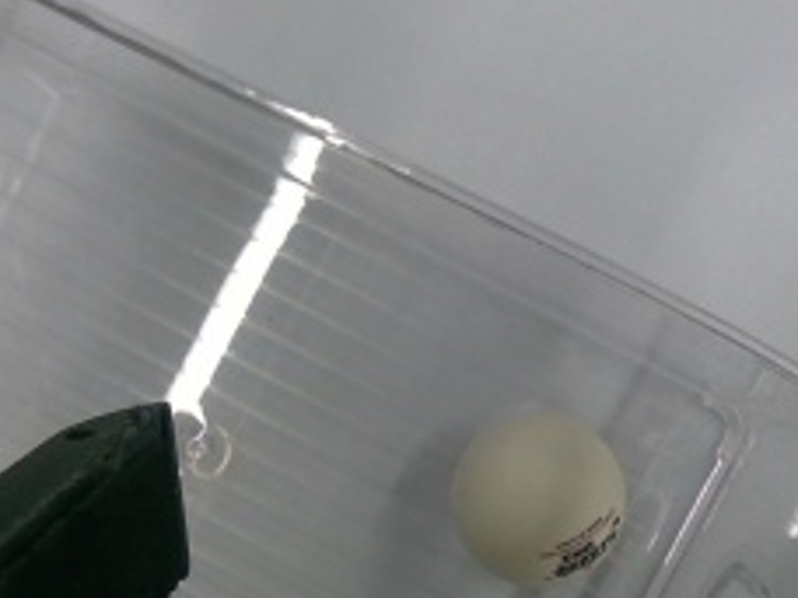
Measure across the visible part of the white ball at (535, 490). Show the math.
Real span ≈ 4.5 cm
Edge pixels: (505, 418), (572, 575)
Span in pixels = sqrt((572 - 505)^2 + (575 - 418)^2) = 171 px
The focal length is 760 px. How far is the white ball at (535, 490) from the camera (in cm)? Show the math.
Depth = focal length * real span / span in pixels = 760 * 4.5 / 171 = 20.0 cm
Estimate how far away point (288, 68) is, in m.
0.21
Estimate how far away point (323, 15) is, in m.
0.21
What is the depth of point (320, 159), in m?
0.21
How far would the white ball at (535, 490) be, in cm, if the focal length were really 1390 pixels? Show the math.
Depth = focal length * real span / span in pixels = 1390 * 4.5 / 171 = 36.6 cm
